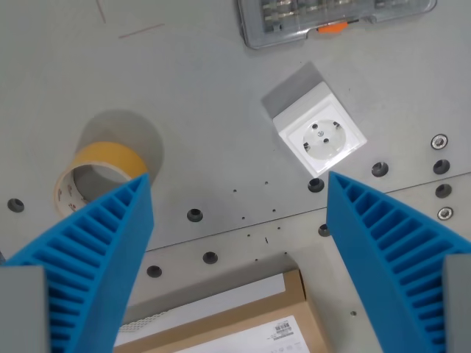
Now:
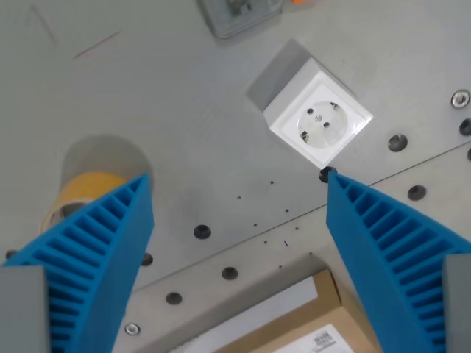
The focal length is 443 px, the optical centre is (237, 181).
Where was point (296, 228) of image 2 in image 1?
[279, 228]
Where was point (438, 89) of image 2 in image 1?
[422, 130]
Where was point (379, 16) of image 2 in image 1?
[386, 59]
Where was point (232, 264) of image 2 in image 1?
[214, 249]
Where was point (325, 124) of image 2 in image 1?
[325, 140]
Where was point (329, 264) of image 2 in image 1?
[299, 265]
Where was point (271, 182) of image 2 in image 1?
[266, 182]
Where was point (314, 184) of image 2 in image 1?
[302, 192]
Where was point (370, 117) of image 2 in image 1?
[365, 141]
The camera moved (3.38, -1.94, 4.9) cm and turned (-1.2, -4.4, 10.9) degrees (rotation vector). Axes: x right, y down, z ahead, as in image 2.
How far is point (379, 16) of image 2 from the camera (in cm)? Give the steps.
In image 1: (386, 59)
Lens distortion: small
With the camera's turn undone = (386, 59) rotated by (1.2, 4.4, -10.9) degrees = (398, 15)
Shift in x = 398 - 379 = 19 px
Pixels from centre = 398 - 237 = 161 px
Depth = (focal length · move right - pixels from centre · move ahead) / shift = (443 · 3.38 - 161 · 4.9) / 19 = (1497.34 - 788.9) / 19 = 708.44 / 19 = 37.3 cm
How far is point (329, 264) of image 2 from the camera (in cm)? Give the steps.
In image 1: (299, 265)
Lens distortion: small
With the camera's turn undone = (299, 265) rotated by (1.2, 4.4, -10.9) degrees = (348, 240)
Shift in y = 240 - 264 = -24 px
Pixels from centre = 240 - 181 = 59 px
Depth = (focal length · move down - pixels from centre · move ahead) / shift = (443 · (-1.94) - 59 · 4.9) / (-24) = (-859.42 - 289.1) / (-24) = -1148.52 / (-24) = 47.9 cm
